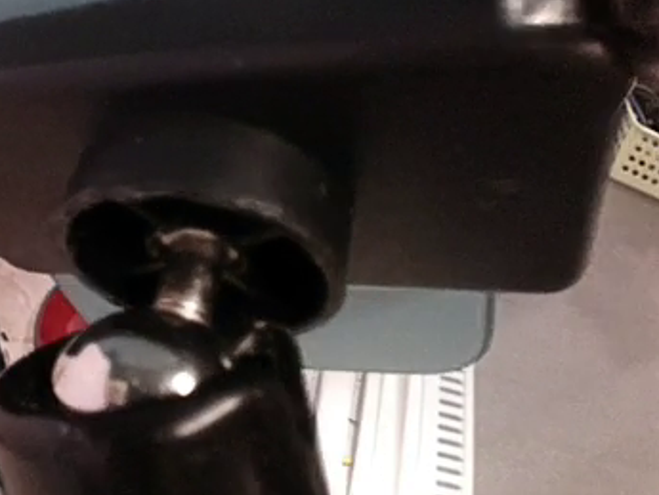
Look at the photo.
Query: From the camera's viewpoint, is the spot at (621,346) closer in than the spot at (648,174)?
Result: yes
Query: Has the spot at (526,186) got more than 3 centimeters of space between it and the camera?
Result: yes
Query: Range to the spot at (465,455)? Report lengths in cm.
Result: 42.7
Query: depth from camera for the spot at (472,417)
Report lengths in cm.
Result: 45.3
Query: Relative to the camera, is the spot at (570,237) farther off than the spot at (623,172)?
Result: no
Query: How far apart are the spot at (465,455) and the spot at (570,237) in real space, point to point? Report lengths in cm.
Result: 40.0
